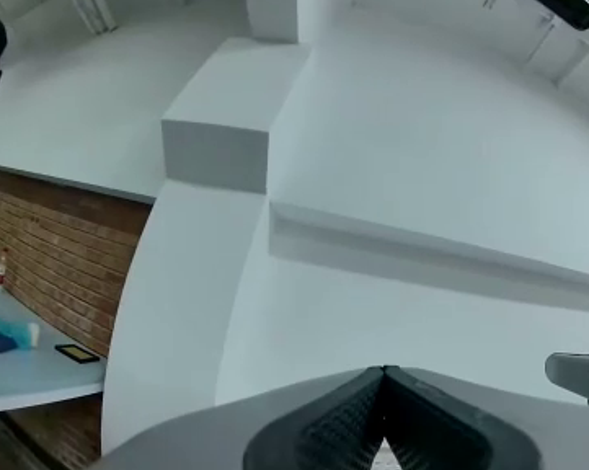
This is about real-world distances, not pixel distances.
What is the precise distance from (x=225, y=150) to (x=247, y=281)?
0.41 meters

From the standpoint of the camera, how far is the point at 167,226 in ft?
2.73

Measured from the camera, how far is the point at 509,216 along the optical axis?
2.353 feet

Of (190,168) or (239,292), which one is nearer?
(239,292)

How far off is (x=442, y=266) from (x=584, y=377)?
845 millimetres

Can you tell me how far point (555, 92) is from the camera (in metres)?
0.98

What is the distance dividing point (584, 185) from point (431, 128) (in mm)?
978

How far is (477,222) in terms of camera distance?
727mm

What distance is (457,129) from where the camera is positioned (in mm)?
886

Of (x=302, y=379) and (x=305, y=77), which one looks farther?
(x=305, y=77)

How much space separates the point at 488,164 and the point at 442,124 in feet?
0.88

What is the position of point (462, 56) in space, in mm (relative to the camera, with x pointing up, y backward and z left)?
(1154, -1101, -939)

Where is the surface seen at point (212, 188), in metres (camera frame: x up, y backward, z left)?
(0.155, -0.858, 0.277)

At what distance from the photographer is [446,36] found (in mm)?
1191

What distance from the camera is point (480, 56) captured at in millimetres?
1107

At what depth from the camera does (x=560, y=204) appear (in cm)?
70.0

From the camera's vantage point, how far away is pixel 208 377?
2.125ft

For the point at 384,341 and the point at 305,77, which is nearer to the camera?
the point at 384,341

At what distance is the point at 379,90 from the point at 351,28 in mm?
615

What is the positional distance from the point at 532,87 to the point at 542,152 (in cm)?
67.5

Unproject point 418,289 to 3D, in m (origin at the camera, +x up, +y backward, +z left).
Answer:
(-0.207, -0.822, -0.454)
